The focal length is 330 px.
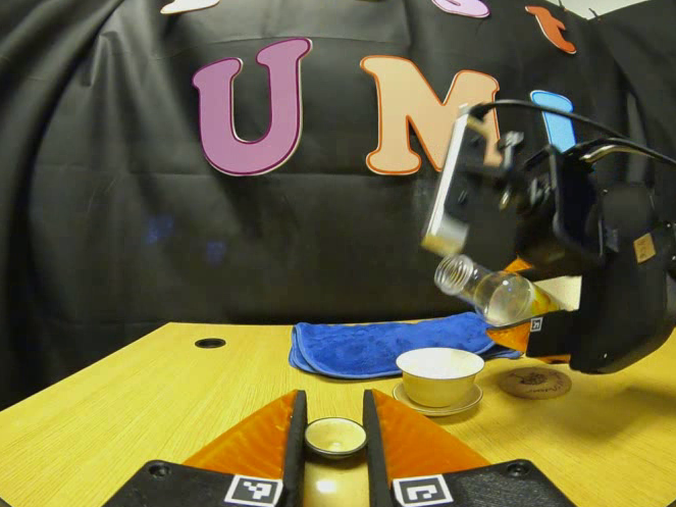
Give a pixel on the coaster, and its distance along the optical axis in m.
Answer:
(533, 382), 0.307 m

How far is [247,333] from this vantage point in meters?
0.59

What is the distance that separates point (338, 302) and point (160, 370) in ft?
1.25

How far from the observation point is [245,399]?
310 millimetres

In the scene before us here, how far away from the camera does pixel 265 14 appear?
59.6cm

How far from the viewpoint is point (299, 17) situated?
1.978 ft

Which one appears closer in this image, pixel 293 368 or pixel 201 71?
pixel 293 368

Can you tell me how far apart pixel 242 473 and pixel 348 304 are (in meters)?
0.58

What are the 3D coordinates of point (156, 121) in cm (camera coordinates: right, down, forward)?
(-40.0, -33.1, 58.7)

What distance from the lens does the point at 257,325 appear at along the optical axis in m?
0.65

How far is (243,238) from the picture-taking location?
623 mm

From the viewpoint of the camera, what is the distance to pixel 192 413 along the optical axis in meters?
0.26

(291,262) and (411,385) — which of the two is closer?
(411,385)

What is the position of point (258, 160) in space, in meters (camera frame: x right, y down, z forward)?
(-0.156, -0.208, 0.606)

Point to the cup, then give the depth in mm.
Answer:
(438,375), 279 mm

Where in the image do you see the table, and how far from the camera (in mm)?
(112, 408), 237 mm

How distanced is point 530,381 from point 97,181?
2.834 ft

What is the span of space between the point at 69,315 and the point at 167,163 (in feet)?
1.43

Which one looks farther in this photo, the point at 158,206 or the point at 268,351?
the point at 158,206

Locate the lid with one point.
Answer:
[335, 437]

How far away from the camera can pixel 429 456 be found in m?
0.09
